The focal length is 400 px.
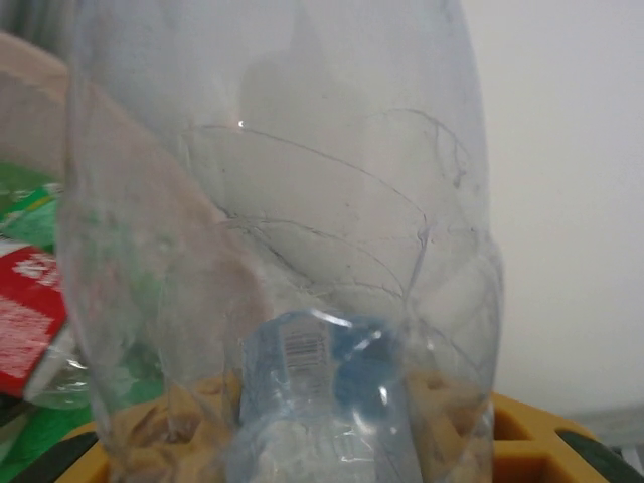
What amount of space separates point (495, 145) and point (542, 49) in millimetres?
116

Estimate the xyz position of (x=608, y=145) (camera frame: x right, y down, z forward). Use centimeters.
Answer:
(34.7, -11.5, 46.8)

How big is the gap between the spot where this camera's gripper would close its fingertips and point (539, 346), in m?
0.794

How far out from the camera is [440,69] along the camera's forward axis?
0.420m

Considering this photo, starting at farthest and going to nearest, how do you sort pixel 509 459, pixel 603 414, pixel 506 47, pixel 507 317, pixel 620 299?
pixel 603 414 > pixel 507 317 > pixel 620 299 > pixel 506 47 > pixel 509 459

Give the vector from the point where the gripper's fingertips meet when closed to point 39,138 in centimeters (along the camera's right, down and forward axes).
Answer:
(-16.5, -9.5, 13.6)

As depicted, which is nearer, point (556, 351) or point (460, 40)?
point (460, 40)

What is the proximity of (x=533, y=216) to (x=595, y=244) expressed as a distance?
0.102 metres

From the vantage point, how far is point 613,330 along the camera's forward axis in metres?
0.677

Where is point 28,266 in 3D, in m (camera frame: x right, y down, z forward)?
(-0.130, 0.011, 0.177)

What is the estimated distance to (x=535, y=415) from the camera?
0.221 feet

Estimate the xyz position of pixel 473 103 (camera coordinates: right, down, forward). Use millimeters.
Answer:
(184, -164, 465)

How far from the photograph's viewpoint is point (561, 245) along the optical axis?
1.896 feet

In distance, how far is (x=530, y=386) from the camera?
0.848 metres

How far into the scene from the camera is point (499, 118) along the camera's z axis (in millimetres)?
474

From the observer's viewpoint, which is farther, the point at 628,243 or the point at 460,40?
the point at 628,243

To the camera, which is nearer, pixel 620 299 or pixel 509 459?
pixel 509 459

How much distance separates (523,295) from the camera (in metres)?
0.664

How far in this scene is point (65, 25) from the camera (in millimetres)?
532

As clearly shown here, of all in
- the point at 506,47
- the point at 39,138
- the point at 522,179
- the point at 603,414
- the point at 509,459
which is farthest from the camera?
the point at 603,414

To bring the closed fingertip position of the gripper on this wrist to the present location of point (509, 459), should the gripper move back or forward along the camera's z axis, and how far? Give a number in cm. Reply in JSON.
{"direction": "back", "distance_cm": 3.6}

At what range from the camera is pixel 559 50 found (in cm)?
41.3

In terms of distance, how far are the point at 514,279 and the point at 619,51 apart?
353mm

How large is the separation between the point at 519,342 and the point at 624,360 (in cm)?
18.4

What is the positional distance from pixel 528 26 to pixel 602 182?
8.98 inches

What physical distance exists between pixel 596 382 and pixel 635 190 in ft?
1.572

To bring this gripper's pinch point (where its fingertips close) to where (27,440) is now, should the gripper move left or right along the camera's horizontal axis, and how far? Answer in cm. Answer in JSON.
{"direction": "left", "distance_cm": 14.5}
